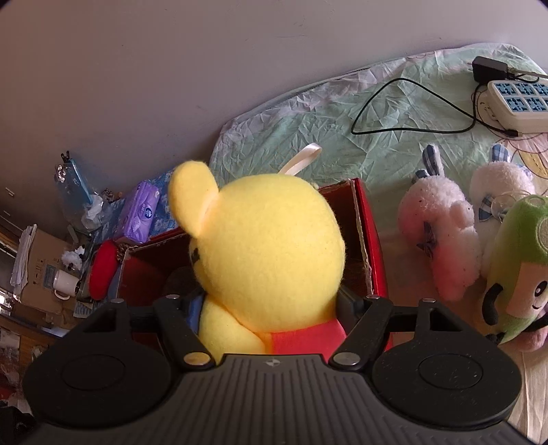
Input: Given the white plush rabbit near 442,236 and the bed sheet near 308,113, return the one farther from the camera.
Output: the bed sheet
Input: Estimate the depth separation of the box near 370,240 relative to the spot at 375,319. Use mm.
Output: 71 millimetres
Input: How far off is the white plush rabbit near 442,236 from the box near 370,240 in mm?
Output: 82 millimetres
Input: Report the depth value at the spot at 401,213. Use mm.
Output: 217 millimetres
